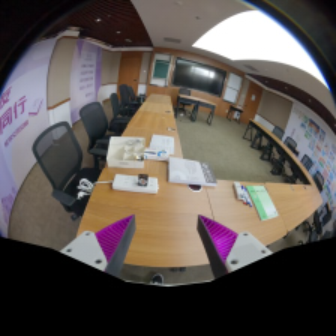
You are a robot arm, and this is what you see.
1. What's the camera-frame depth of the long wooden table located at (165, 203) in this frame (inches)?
24 inches
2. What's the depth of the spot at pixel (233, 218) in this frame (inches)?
23 inches
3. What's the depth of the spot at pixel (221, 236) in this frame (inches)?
4 inches
